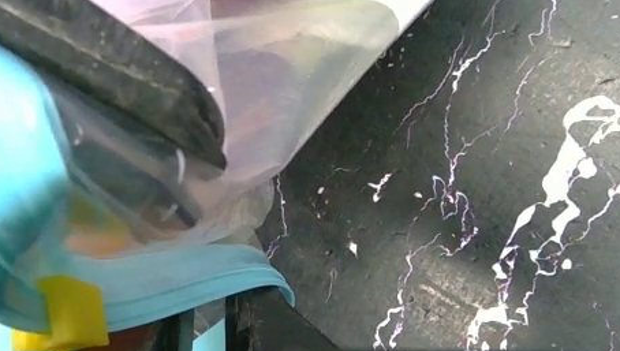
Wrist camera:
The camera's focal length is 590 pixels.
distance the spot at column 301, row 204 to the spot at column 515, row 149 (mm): 109
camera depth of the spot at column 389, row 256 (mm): 304
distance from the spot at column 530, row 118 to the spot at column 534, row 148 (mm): 14
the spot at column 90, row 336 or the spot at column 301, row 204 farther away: spot at column 301, row 204
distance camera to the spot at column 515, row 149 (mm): 284
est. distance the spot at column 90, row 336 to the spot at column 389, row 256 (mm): 228
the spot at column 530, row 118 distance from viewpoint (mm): 281
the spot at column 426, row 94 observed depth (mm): 297
